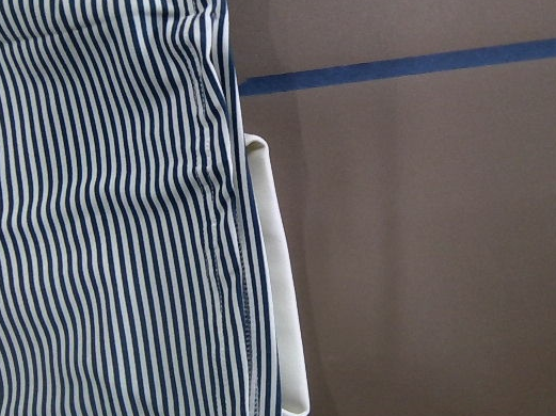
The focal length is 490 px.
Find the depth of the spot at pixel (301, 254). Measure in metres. I'd estimate 0.281 m.
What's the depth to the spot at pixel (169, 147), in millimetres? It's 280 mm away.
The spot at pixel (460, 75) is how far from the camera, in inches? Maybe 10.7 in.
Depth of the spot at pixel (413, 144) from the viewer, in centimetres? Somewhere near 27.4 cm.
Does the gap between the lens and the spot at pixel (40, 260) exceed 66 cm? No
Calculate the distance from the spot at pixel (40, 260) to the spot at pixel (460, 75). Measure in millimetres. Just about 262 mm.
